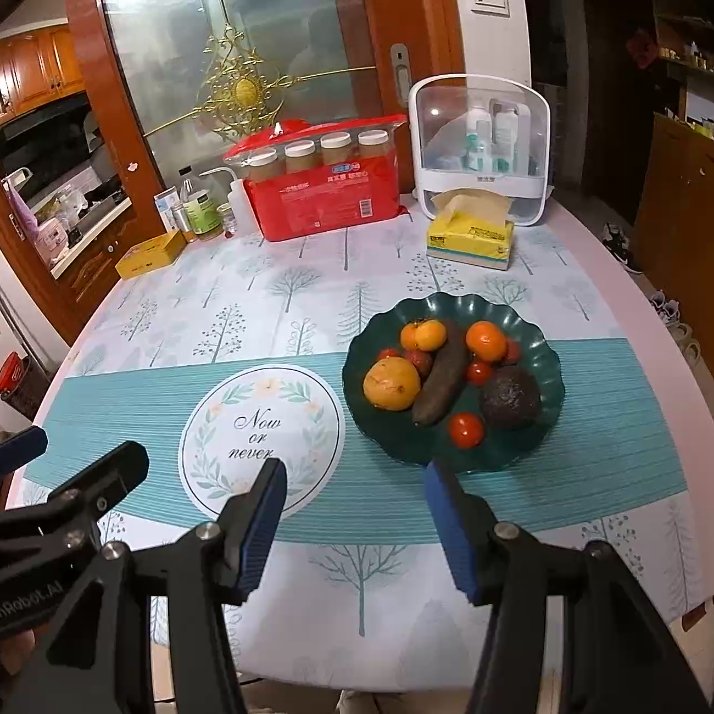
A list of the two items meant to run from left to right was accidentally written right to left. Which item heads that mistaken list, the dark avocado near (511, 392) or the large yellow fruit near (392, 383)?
the dark avocado
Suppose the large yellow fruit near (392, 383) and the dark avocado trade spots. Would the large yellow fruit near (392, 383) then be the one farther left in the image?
no
